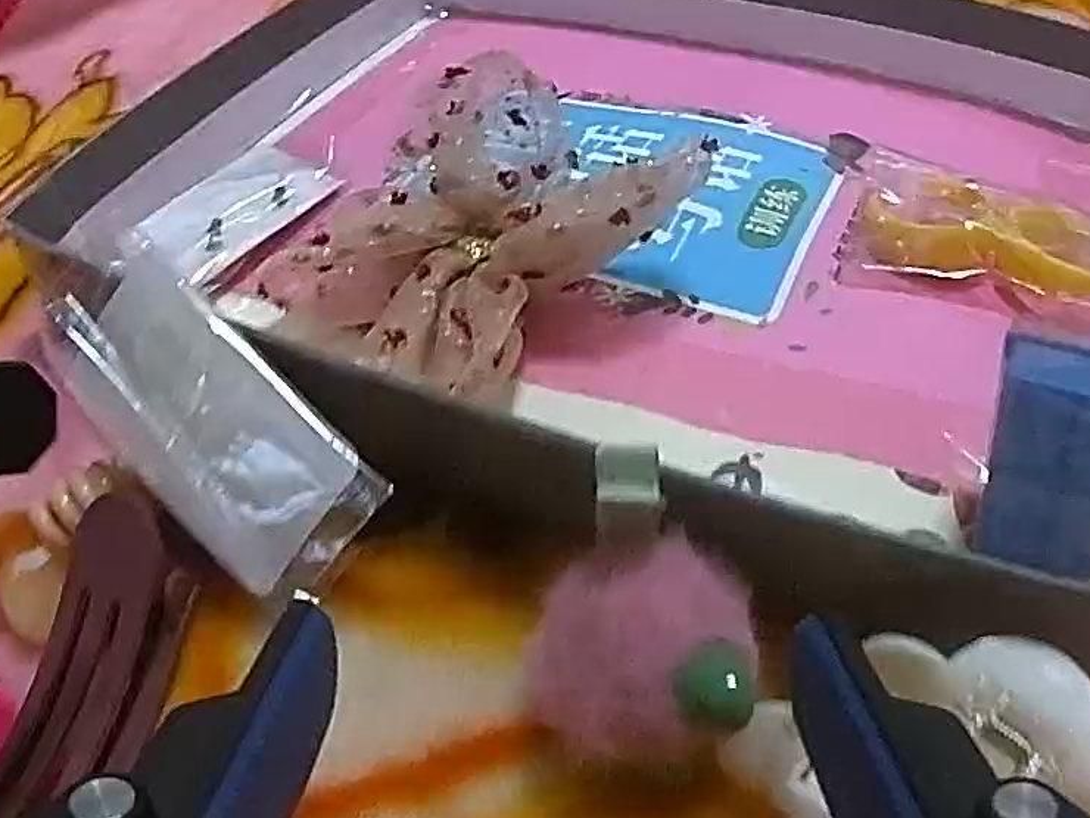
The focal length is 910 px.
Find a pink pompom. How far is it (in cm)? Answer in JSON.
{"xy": [640, 649], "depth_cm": 13.4}
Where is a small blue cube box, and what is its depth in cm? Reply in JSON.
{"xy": [1073, 409], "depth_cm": 14.0}
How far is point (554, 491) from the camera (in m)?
0.169
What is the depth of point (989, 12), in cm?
27.1
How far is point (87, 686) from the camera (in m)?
0.165
